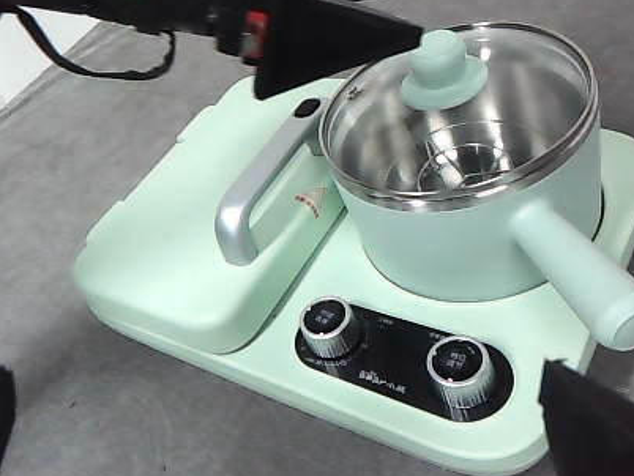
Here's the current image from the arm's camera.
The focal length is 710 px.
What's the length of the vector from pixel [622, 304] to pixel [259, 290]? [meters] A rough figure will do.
0.22 m
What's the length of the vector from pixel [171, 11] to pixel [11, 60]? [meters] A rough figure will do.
1.33 m
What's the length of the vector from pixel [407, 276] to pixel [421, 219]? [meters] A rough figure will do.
0.06 m
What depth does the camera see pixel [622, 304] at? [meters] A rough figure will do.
0.32 m
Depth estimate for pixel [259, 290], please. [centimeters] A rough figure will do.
46 cm
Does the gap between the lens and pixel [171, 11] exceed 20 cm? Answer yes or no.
yes
